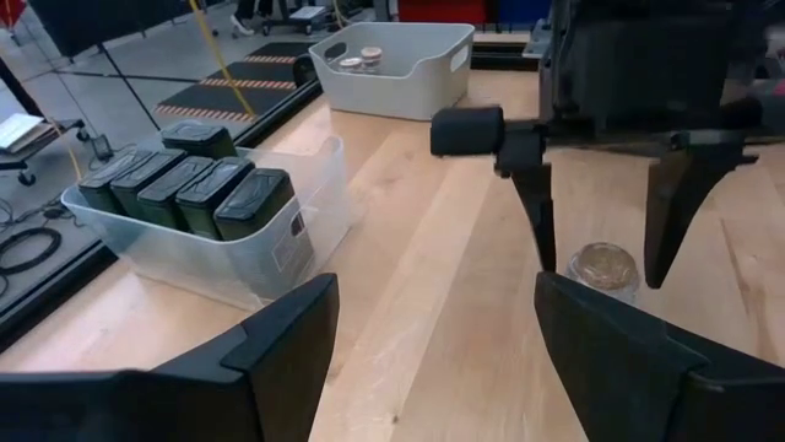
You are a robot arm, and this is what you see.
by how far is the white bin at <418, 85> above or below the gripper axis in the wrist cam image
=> 0.051 m up
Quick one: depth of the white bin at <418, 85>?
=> 0.458 m
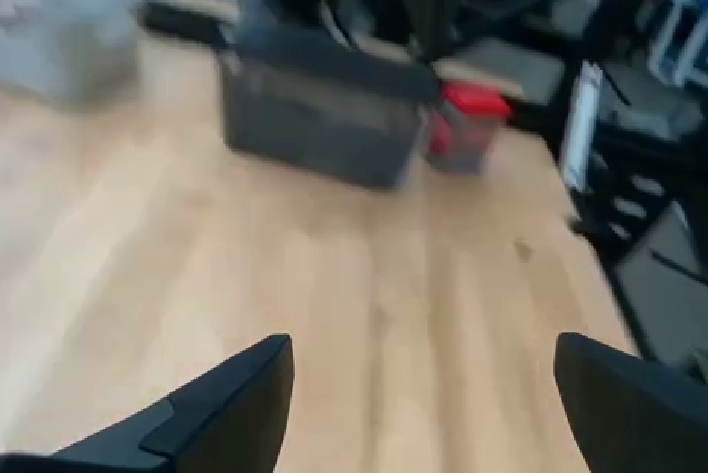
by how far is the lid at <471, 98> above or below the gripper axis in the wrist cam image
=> 0.055 m up
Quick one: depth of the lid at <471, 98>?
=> 0.501 m
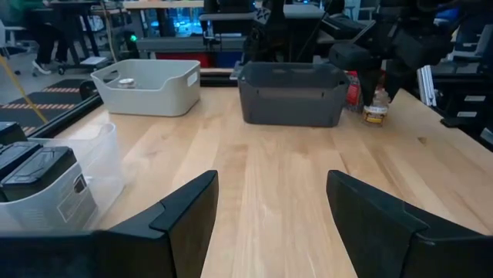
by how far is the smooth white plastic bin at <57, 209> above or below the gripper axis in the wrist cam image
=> 0.075 m down
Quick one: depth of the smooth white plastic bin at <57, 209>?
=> 0.217 m
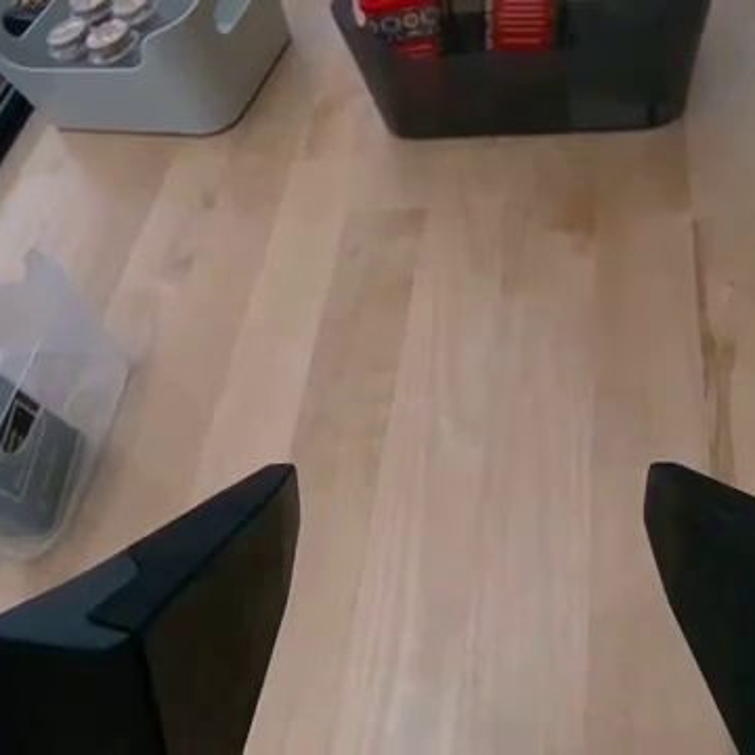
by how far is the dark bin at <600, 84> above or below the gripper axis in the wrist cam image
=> 0.082 m up
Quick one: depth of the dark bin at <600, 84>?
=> 0.358 m
